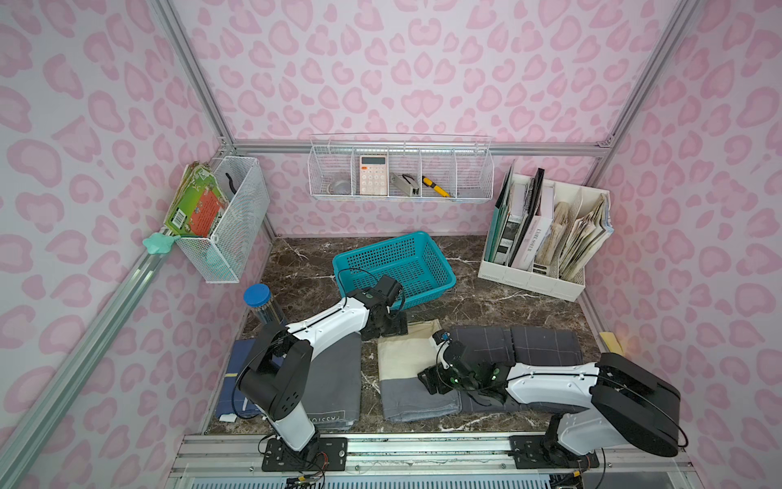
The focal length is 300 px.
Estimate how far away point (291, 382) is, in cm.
45.4
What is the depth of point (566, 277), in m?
1.055
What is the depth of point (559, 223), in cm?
98.6
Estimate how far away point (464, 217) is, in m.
1.214
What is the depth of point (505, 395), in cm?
61.7
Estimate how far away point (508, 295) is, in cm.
104.8
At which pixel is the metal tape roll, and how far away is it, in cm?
(341, 188), 98.2 cm
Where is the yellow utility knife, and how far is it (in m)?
(441, 192), 0.988 m
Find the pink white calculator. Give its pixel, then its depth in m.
(373, 182), 0.968 m
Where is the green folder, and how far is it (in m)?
(499, 216), 0.893 m
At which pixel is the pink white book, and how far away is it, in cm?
(527, 252), 101.0 cm
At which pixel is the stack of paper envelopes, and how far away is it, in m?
(582, 238), 0.940 m
